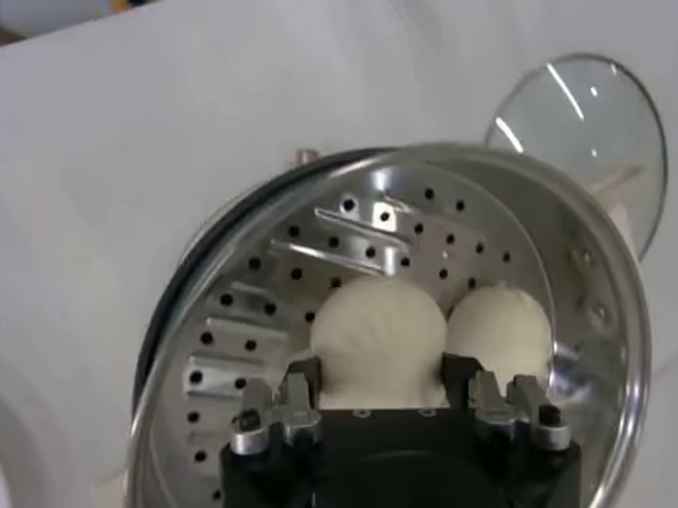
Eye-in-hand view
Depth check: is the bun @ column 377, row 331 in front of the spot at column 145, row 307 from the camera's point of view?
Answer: Yes.
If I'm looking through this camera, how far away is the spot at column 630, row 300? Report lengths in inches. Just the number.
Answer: 10.3
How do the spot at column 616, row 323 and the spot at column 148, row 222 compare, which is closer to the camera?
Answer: spot at column 616, row 323
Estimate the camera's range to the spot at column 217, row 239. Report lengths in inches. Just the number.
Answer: 7.5
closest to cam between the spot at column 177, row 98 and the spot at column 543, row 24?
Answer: spot at column 177, row 98
